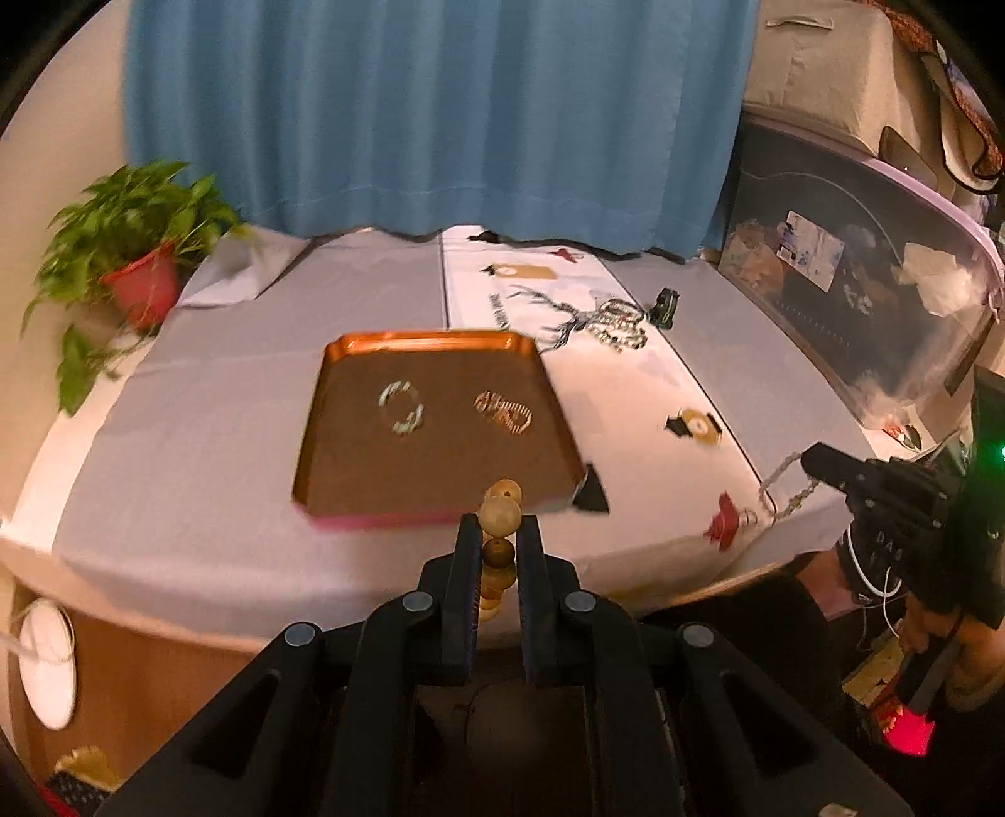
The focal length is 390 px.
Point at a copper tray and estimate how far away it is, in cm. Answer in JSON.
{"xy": [439, 342], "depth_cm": 46.5}
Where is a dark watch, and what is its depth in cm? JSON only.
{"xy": [665, 308], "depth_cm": 53.2}
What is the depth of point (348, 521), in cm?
28.6
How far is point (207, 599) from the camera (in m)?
0.24
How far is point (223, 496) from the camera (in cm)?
29.0
